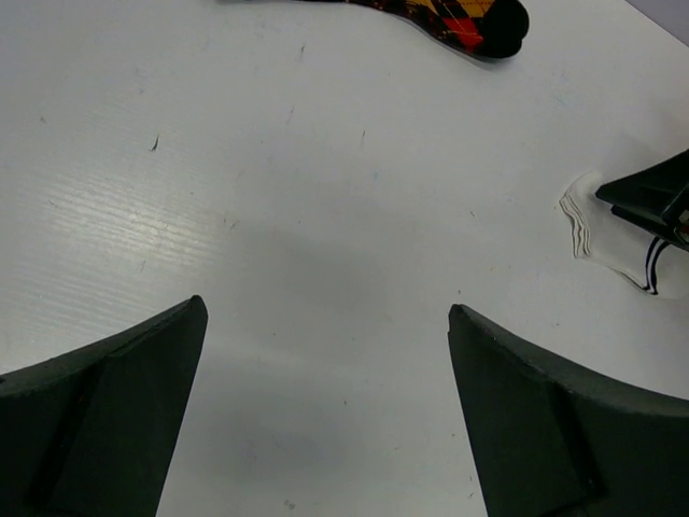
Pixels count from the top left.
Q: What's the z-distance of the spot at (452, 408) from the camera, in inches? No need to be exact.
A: 15 in
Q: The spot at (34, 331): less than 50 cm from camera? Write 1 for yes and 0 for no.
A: 1
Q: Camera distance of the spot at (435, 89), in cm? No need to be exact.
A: 39 cm
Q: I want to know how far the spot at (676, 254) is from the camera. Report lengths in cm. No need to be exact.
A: 50 cm
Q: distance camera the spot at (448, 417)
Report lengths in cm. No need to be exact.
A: 37 cm
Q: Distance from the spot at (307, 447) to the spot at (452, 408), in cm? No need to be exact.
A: 13 cm
